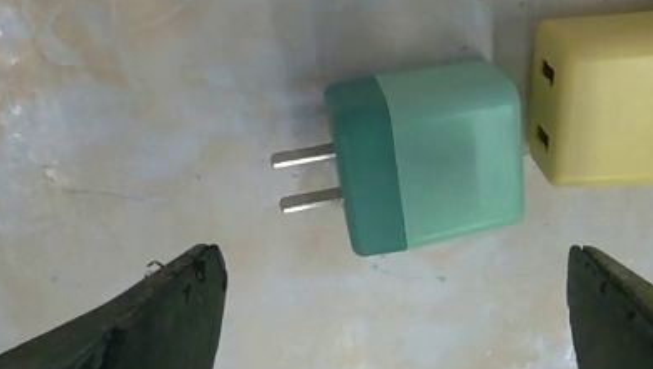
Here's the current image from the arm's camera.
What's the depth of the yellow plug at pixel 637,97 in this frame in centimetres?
16.5 centimetres
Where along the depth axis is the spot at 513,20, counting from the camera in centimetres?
18.3 centimetres
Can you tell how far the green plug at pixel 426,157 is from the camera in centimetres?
16.9 centimetres
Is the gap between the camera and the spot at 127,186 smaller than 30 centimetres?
yep
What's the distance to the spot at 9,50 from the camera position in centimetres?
18.0 centimetres
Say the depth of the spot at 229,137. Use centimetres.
19.3 centimetres
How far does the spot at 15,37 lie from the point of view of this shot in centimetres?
17.9 centimetres
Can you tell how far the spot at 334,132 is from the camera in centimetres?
16.9 centimetres
